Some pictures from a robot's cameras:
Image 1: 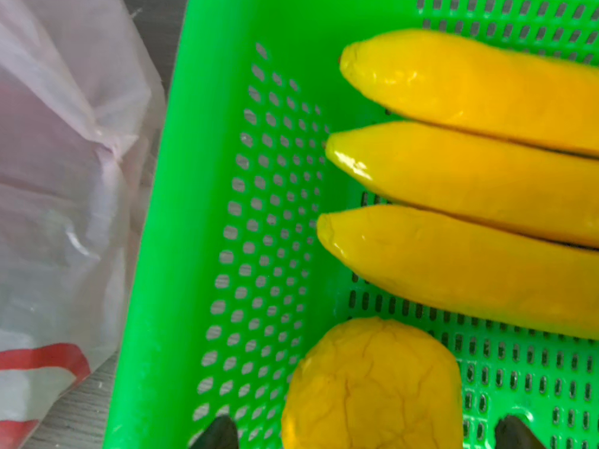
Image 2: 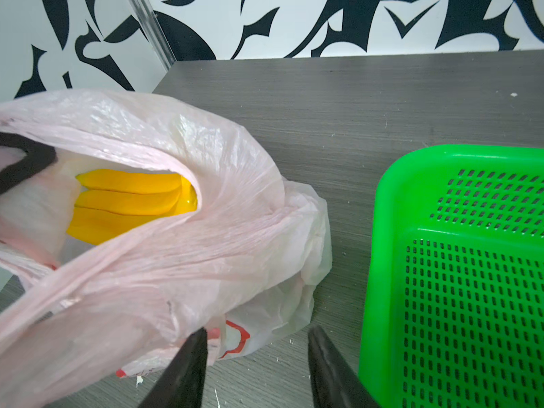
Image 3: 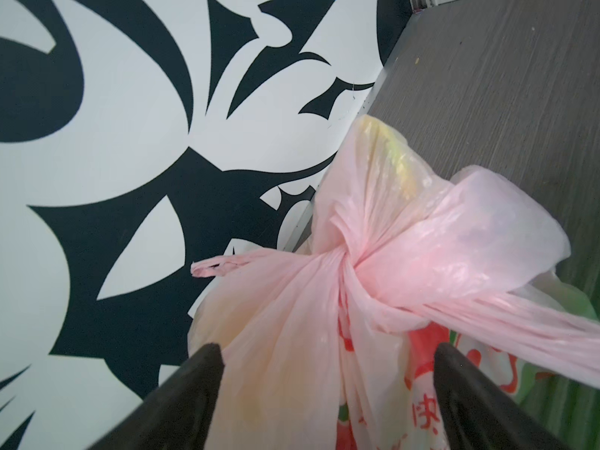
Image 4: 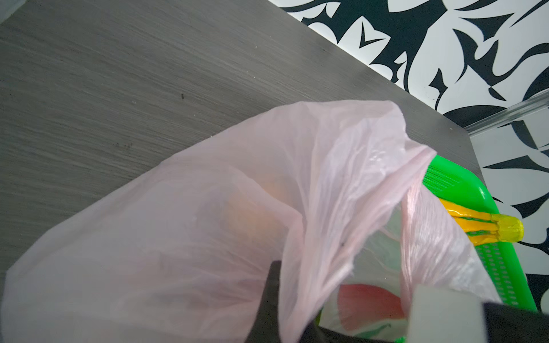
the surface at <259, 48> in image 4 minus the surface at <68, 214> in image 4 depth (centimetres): 20
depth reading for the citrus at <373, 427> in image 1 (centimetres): 13
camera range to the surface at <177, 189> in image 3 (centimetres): 30
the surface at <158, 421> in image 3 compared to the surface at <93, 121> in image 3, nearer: surface at <158, 421> in image 3
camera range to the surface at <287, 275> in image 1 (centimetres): 17
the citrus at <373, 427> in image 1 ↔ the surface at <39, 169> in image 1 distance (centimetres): 14
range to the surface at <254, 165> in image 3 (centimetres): 35
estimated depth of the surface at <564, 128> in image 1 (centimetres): 14
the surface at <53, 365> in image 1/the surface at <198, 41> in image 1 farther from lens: surface at <53, 365> in image 1
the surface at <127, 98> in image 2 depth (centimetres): 14
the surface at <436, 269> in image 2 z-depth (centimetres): 26
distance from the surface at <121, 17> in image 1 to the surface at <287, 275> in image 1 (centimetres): 11
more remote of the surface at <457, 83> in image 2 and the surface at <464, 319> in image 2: surface at <457, 83> in image 2
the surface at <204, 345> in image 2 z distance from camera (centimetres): 8
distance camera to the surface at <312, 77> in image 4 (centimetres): 43
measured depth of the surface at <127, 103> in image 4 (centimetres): 24
